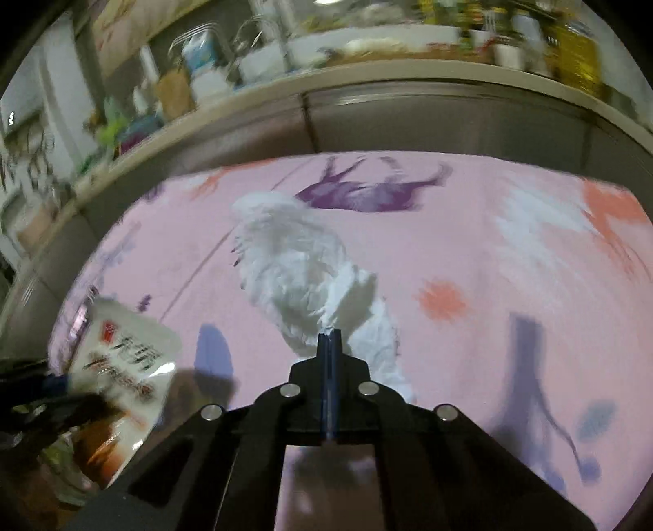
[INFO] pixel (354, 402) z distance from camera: 8 cm.
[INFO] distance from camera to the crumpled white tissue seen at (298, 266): 13 cm.
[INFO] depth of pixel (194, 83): 73 cm.
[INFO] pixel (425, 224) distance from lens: 19 cm.
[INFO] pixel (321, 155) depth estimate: 34 cm.
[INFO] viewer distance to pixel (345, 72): 36 cm.
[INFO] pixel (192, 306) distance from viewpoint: 20 cm.
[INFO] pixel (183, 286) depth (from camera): 23 cm.
